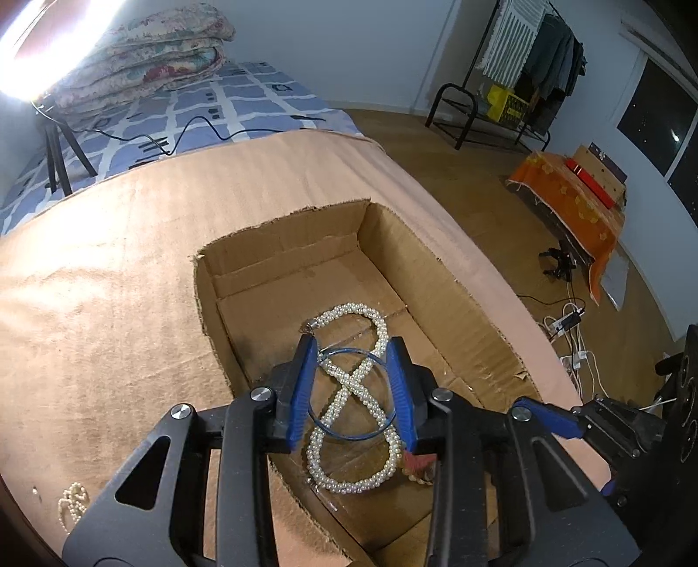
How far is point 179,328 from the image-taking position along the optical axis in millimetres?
193

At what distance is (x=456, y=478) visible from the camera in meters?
0.05

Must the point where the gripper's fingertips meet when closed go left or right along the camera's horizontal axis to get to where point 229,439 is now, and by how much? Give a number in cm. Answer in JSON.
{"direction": "left", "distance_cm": 3.1}

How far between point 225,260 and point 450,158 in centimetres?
150.2

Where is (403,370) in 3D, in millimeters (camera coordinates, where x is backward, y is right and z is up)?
(-95, 20, -35)

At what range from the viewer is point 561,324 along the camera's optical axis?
2.276 feet

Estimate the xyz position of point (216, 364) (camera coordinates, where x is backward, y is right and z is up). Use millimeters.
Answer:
(-184, -105, -70)

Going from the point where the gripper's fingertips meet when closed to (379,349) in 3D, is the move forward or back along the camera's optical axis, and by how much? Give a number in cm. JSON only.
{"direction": "forward", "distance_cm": 8.3}

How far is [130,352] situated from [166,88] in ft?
3.03

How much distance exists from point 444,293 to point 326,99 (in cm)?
166.8

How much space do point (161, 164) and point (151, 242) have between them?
0.551 ft

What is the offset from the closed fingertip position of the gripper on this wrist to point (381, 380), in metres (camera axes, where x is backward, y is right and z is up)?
(-0.072, 0.026, -0.048)

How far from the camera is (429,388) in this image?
0.276 feet

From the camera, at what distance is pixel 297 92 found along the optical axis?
66.8 cm

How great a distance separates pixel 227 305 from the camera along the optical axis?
209 millimetres

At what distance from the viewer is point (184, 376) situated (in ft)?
0.56

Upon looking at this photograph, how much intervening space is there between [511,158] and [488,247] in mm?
1431

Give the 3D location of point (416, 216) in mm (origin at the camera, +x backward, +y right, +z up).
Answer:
(-355, 91, 82)

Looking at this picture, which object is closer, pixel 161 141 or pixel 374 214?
pixel 374 214

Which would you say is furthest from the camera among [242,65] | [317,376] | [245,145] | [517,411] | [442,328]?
[242,65]

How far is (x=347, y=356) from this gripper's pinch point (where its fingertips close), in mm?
82

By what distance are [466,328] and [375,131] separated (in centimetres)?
144.8

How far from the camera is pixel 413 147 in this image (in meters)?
1.32

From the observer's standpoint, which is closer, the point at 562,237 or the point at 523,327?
the point at 523,327

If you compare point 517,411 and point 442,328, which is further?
point 442,328

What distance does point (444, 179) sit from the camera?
1.17 metres

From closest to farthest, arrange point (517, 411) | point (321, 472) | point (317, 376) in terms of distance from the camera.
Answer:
point (517, 411) < point (321, 472) < point (317, 376)
